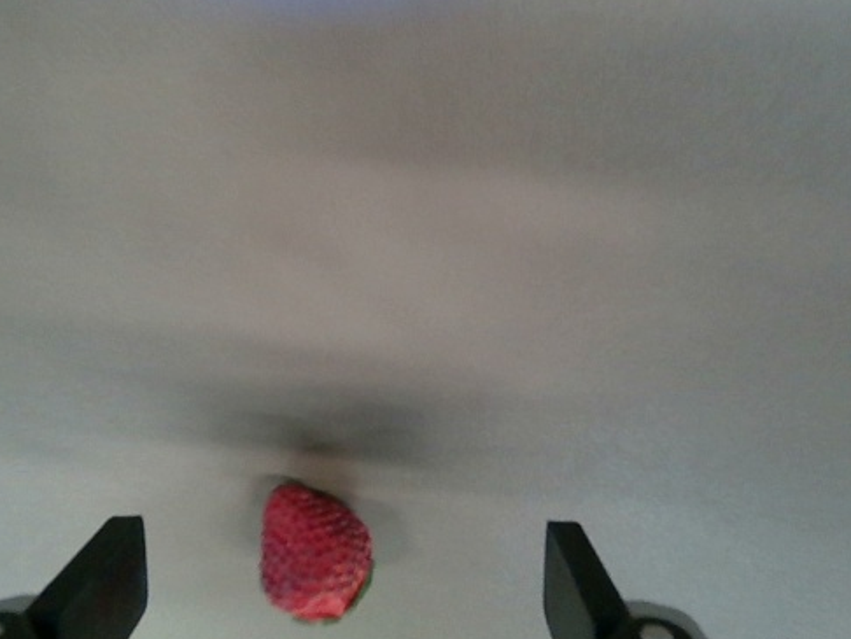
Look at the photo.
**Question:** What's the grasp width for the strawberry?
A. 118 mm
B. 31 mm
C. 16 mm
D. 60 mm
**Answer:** B

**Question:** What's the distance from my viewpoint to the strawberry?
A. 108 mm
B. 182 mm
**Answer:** B

